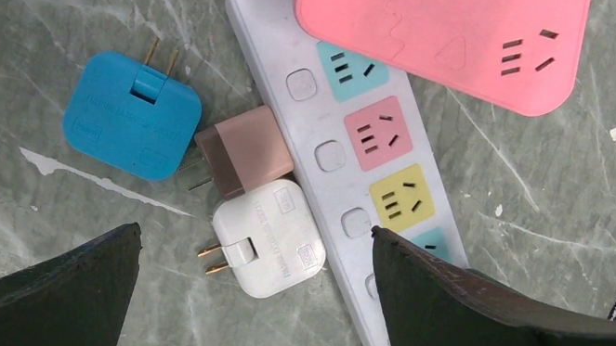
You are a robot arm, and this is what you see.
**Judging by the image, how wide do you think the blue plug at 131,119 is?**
Around 64 millimetres

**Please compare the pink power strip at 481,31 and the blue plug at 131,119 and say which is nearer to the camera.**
The pink power strip

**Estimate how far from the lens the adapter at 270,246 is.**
Around 238 millimetres

